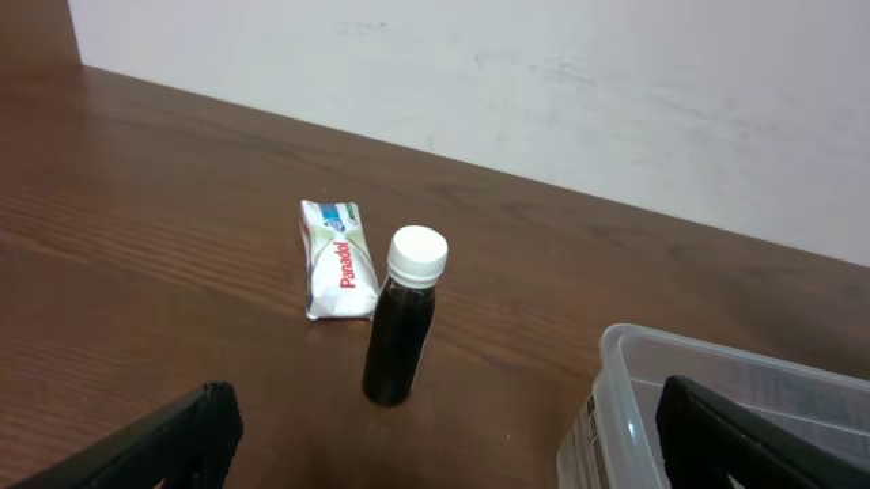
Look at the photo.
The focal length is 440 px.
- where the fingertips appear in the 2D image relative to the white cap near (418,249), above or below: Below.
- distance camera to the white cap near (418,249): 0.222 meters.
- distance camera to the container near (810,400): 0.236 meters.
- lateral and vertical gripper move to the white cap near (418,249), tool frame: Left: 0.010 meters; down: 0.027 meters.
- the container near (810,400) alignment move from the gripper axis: Right: 0.202 meters; down: 0.107 meters.
